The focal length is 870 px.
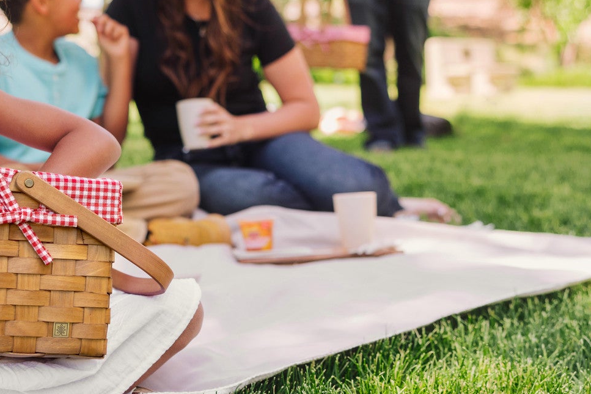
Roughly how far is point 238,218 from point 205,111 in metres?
0.41

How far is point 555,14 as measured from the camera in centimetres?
2704

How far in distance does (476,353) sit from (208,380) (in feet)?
1.97

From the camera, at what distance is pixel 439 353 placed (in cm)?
208

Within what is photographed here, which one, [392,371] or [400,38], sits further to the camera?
[400,38]

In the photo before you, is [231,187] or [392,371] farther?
[231,187]

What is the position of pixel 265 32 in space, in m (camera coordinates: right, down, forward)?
(-0.12, -0.66, 3.47)

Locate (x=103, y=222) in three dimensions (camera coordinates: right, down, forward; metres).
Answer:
(-0.32, 0.04, 1.46)

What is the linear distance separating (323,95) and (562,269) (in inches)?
451

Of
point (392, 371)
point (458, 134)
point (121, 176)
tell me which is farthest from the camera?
point (458, 134)

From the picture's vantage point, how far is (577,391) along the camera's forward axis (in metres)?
1.81

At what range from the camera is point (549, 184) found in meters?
4.71

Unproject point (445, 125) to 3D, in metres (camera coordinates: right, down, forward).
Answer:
(1.20, -0.59, 7.24)

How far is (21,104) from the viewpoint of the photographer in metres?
1.76

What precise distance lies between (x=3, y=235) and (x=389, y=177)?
139 inches

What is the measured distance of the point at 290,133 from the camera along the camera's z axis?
3578 mm

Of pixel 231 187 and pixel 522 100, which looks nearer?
pixel 231 187

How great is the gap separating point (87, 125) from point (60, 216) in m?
0.40

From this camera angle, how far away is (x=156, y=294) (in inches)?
67.0

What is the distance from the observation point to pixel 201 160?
3553 mm

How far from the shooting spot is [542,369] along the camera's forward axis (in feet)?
6.26

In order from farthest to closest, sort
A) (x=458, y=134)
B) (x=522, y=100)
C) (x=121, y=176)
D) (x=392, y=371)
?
(x=522, y=100) > (x=458, y=134) > (x=121, y=176) > (x=392, y=371)

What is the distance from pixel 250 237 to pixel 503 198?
1737 millimetres
